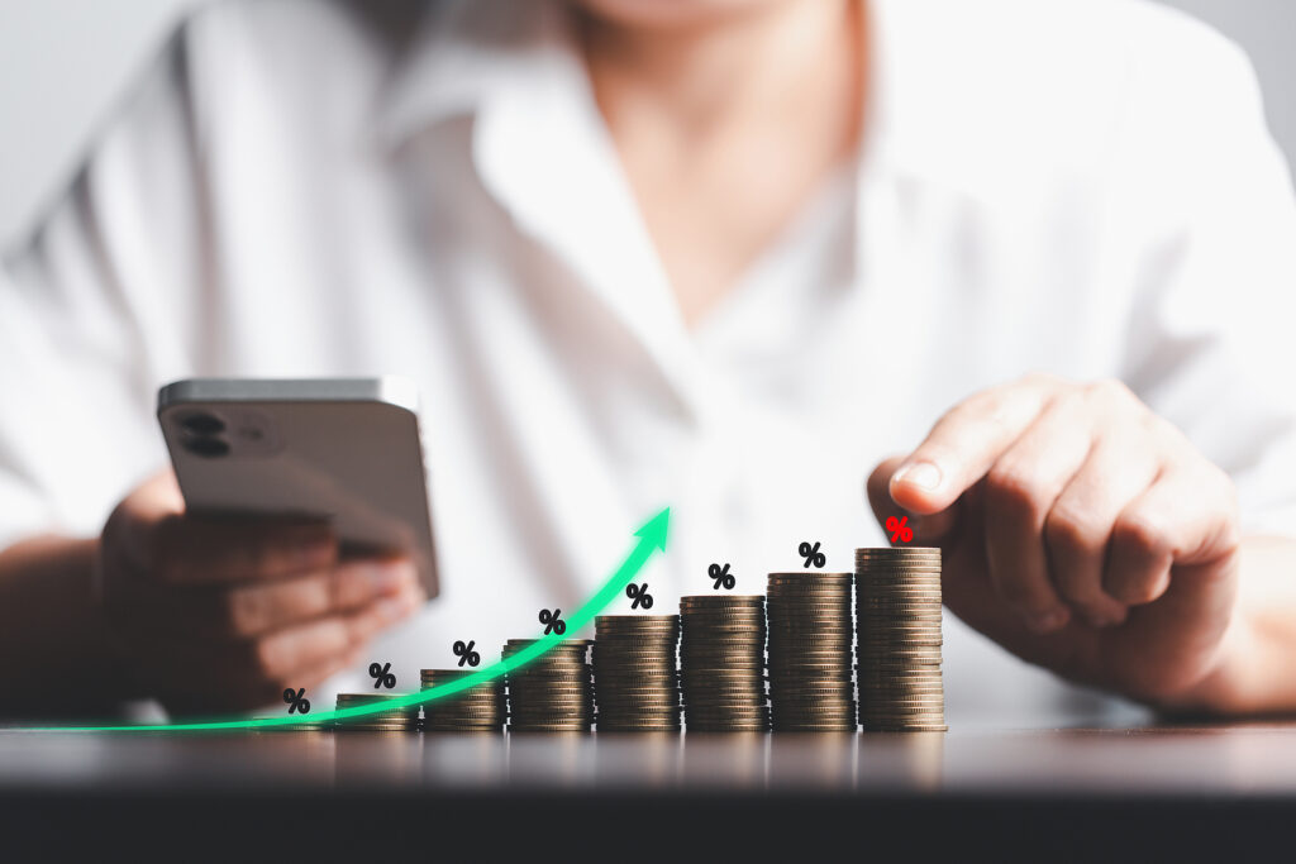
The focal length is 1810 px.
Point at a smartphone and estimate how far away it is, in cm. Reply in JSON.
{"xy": [306, 457], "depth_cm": 50.0}
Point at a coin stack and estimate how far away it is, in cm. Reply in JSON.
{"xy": [900, 639], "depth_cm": 46.7}
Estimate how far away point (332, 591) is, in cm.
56.5
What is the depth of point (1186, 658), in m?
0.55
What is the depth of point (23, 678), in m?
0.67
